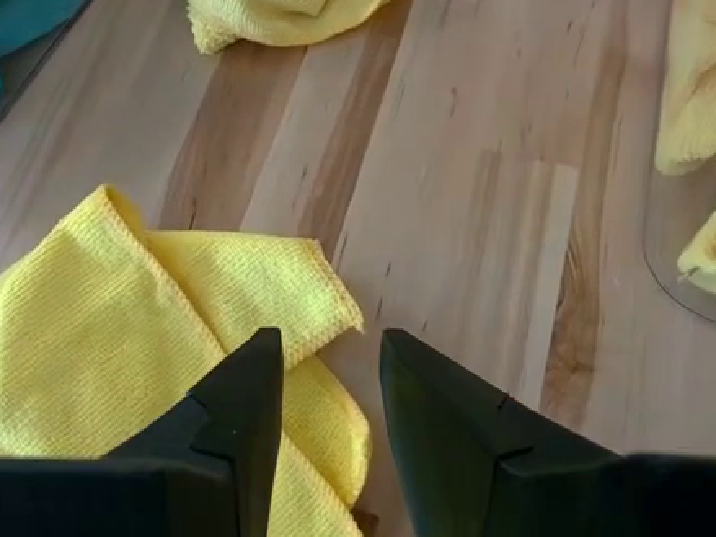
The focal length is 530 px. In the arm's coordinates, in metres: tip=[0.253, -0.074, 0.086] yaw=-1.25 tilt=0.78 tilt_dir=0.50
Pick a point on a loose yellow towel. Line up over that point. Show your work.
Loose yellow towel: at (124, 341)
Spot straight below the gripper: (361, 417)
Error right in the image: about -0.086 m
Error up in the image: about 0.027 m
Image right, in the arm's axes = (cos(yaw), sin(yaw)) = (cos(-1.25), sin(-1.25)) = (0.315, -0.949)
Image up, in the arm's axes = (-sin(yaw), cos(yaw)) = (0.949, 0.315)
Move = error right * image right + error up * image up = -0.086 * (0.315, -0.949) + 0.027 * (0.949, 0.315) = (-0.001, 0.090) m
Target = tip + move = (0.253, -0.074) + (-0.001, 0.090) = (0.252, 0.016) m
Distance to move = sqrt((-0.001)^2 + 0.090^2) = 0.090 m
Lined up already (within 0.02 m)? 0.090 >= 0.02, so no
